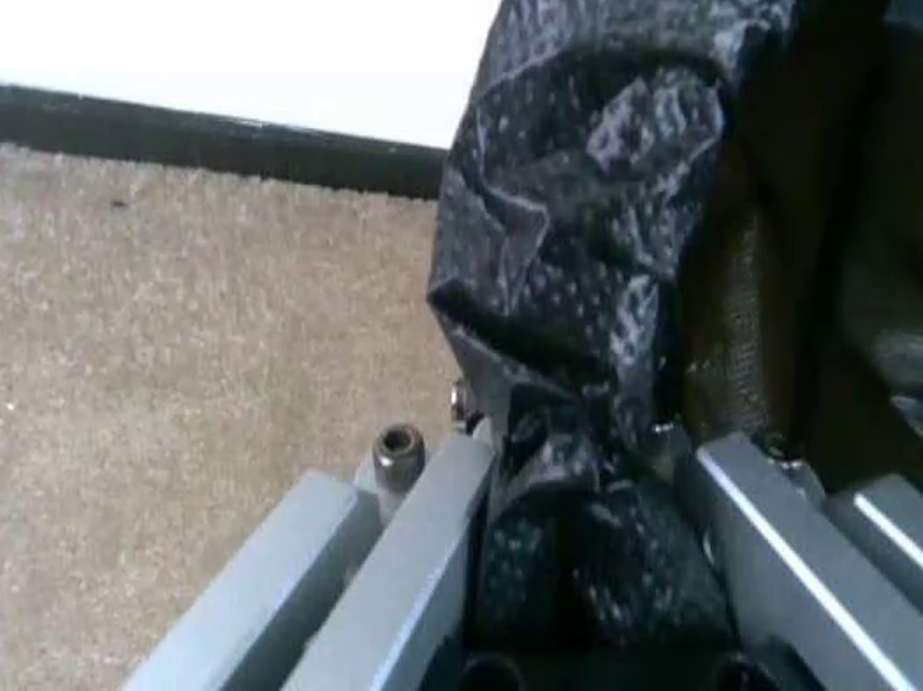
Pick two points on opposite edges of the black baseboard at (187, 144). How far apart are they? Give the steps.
Real size ~ 4.3 cm
Edge pixels: (184, 166), (192, 112)
Size in pixels = sqrt((192 - 184)**2 + (166 - 112)**2) = 55 px
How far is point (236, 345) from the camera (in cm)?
44.1
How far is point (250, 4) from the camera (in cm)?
36.9
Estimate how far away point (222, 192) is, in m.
0.475
